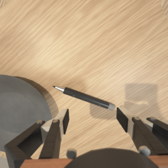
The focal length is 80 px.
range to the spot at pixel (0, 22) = 0.150 m
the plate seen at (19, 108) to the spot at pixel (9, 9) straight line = 0.190 m
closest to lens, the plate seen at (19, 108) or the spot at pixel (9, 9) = the spot at pixel (9, 9)
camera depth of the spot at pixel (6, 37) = 0.155 m
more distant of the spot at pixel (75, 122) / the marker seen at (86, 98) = the spot at pixel (75, 122)
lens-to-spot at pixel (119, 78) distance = 0.174 m
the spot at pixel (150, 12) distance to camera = 0.149 m
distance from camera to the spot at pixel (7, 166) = 1.439 m
